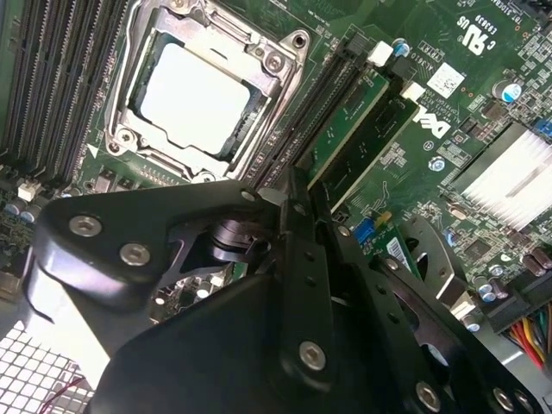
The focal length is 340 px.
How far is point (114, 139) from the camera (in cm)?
17.4
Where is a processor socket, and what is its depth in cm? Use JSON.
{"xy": [205, 85], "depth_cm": 15.6}
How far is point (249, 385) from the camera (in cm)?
6.1
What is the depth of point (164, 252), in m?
0.078
